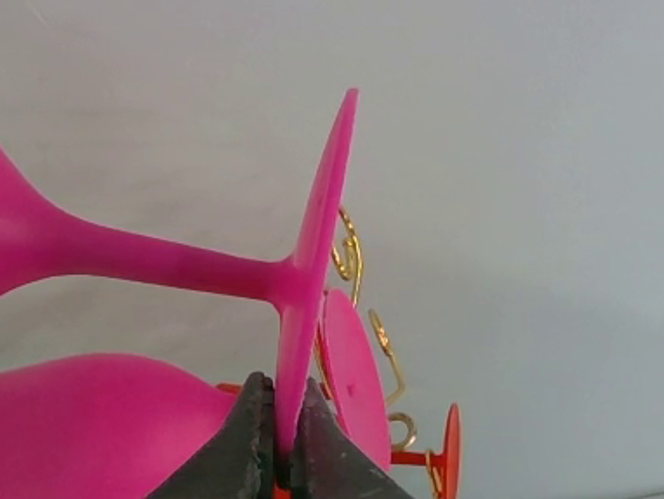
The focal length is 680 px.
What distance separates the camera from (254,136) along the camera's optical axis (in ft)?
1.337

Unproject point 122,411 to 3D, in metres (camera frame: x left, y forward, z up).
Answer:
(0.081, 0.252, -0.062)

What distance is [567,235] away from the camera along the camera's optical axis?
493mm

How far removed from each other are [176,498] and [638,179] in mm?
443

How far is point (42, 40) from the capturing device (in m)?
0.345

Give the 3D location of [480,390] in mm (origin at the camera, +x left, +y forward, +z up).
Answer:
(-141, 650, -135)

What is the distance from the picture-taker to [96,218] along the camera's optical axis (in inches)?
17.49

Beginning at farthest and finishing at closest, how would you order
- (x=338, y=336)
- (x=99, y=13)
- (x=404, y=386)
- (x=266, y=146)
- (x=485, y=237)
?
(x=404, y=386)
(x=485, y=237)
(x=266, y=146)
(x=99, y=13)
(x=338, y=336)

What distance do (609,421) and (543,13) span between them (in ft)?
1.658

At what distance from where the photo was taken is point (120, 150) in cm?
40.4

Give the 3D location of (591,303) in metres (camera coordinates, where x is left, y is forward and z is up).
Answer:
(-0.207, 0.557, -0.044)

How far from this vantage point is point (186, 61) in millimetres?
365

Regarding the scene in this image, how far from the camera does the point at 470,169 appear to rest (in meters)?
0.440

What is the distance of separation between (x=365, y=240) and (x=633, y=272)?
8.30 inches

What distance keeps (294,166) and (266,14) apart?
102mm

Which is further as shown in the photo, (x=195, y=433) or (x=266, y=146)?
(x=266, y=146)

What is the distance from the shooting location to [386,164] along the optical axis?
1.416 feet

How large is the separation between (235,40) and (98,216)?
159 millimetres

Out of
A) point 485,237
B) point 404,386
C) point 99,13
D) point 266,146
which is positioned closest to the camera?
point 99,13

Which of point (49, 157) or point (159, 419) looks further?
point (49, 157)

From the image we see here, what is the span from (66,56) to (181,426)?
0.212 meters

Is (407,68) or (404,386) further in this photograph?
(404,386)

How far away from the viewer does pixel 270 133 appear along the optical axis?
16.00 inches
